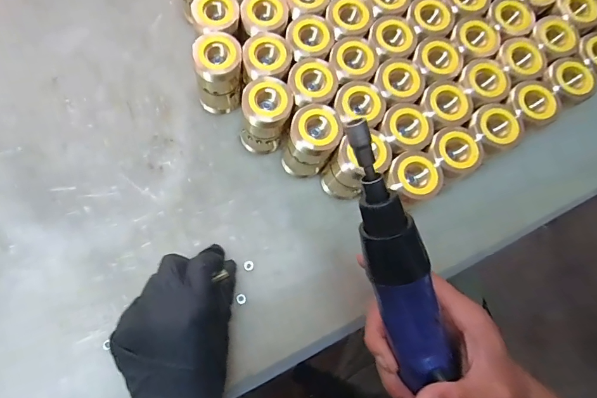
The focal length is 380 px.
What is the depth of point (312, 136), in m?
0.309
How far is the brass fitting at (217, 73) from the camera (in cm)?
34.1
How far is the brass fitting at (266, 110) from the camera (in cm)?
33.4
